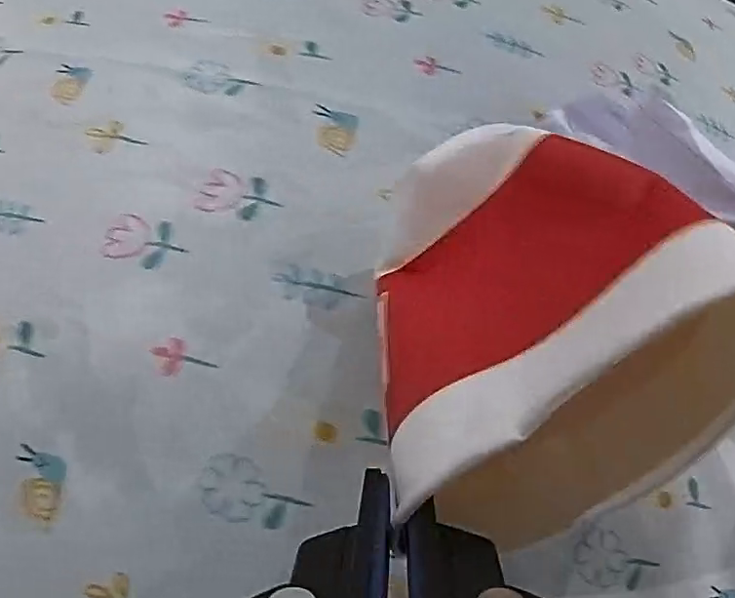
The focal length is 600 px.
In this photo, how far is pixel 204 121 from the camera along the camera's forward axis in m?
0.186

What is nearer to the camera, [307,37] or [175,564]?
[175,564]

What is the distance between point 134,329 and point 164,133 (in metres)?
0.068

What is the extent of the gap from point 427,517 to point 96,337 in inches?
3.98

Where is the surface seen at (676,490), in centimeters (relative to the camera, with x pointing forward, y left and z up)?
(15.4, -9.1, -5.6)

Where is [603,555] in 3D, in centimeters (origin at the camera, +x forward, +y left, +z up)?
(14.3, -6.4, -6.9)

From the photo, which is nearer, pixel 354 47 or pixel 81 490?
pixel 81 490

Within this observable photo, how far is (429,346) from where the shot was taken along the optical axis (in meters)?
0.118

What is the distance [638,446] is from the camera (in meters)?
0.111

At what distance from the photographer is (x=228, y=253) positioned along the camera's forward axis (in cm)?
16.6

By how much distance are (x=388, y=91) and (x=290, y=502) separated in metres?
0.140

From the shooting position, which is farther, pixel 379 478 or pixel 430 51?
pixel 430 51

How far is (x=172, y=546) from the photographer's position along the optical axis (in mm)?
130

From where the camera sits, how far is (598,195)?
0.117 metres

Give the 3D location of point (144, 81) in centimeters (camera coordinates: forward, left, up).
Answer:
(19.1, 7.8, 7.6)

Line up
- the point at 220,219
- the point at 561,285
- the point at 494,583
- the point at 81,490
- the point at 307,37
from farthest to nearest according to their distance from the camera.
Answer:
1. the point at 307,37
2. the point at 220,219
3. the point at 81,490
4. the point at 561,285
5. the point at 494,583

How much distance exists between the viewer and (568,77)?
223mm

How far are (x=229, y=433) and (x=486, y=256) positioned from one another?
0.076 m

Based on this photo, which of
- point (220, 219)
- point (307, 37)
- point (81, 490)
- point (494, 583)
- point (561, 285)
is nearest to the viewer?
point (494, 583)

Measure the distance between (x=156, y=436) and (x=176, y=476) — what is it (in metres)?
0.011

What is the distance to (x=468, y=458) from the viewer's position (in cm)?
9.8

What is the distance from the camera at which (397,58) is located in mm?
212
